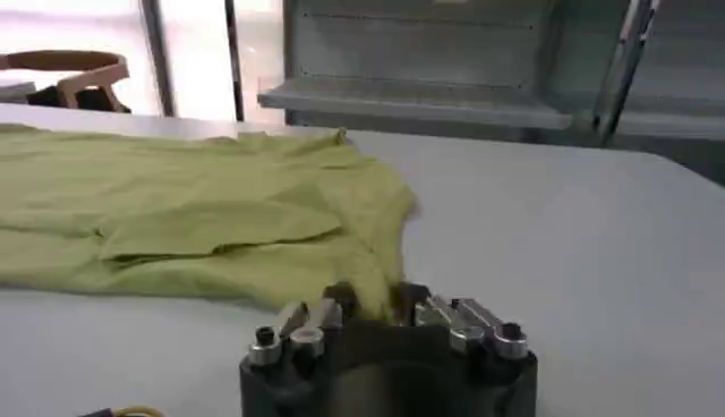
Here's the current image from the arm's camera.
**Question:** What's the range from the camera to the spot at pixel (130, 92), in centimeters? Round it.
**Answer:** 182 cm

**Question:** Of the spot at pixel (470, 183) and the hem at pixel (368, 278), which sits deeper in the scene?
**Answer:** The spot at pixel (470, 183)

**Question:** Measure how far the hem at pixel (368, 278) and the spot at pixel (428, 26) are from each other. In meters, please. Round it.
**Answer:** 1.29 m

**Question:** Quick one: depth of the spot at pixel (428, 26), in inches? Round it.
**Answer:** 51 in

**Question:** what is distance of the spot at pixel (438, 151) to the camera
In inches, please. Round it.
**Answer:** 20 in

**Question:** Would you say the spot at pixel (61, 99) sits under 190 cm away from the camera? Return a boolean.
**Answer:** True

